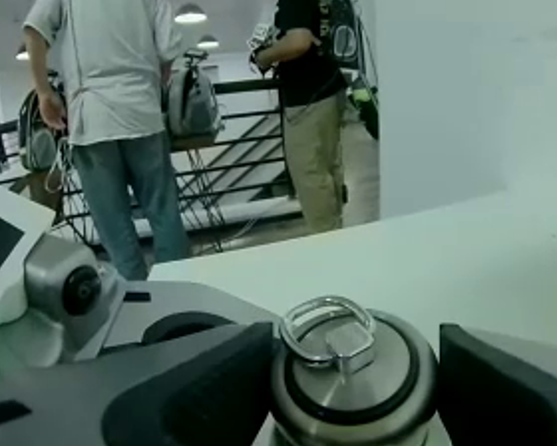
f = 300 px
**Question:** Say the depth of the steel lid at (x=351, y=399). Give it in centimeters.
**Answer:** 7.4 cm

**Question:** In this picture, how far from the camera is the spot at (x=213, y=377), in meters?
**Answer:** 0.073 m

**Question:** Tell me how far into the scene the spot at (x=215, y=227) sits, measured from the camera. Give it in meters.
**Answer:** 2.237 m

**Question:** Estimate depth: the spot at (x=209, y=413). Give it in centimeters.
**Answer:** 7.2 cm

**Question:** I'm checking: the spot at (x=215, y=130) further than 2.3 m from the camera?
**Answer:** no

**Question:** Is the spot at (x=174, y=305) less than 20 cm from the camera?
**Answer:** yes

